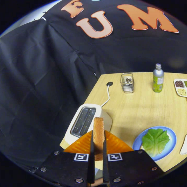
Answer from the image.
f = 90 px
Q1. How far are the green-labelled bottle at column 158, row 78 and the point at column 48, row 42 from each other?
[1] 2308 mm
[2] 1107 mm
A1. 2

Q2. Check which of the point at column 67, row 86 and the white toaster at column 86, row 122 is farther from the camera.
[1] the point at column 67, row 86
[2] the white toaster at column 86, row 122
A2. 1

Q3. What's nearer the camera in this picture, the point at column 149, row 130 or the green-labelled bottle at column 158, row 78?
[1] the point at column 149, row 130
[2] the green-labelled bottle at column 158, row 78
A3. 1

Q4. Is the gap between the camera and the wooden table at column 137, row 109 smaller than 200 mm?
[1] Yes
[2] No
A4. 2

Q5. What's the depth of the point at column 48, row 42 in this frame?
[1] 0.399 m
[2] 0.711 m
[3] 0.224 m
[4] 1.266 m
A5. 2

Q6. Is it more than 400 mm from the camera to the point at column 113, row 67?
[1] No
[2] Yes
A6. 2

